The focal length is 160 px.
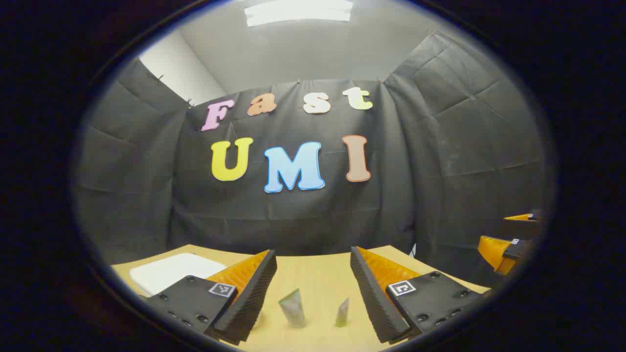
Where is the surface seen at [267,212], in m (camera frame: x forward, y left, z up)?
(0.668, 0.203, -0.171)

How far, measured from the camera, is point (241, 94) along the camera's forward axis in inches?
28.79

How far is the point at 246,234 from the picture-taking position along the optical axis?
2.146ft

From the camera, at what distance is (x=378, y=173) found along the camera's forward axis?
2.269 feet

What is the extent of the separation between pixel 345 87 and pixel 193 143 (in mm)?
960

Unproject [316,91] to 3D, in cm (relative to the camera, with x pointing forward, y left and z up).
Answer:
(73.6, -1.8, 54.4)

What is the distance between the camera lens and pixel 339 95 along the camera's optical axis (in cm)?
73.5

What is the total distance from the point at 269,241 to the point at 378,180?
602 mm

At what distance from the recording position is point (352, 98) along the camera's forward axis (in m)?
0.740

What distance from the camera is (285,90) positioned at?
0.733 metres

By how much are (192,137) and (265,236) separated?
0.774 meters

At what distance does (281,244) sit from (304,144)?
0.536 meters

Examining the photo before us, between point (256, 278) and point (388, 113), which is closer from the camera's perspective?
point (256, 278)

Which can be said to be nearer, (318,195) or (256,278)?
(256,278)

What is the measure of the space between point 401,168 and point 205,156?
103.4 centimetres

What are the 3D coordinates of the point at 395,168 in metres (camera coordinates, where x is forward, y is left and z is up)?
(0.698, -0.411, 0.057)

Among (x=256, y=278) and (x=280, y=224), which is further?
(x=280, y=224)

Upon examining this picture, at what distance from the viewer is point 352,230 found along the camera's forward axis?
0.664 meters

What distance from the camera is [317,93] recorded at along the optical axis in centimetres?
73.8

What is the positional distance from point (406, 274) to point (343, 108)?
0.820 m

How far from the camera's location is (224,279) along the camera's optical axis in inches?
2.60
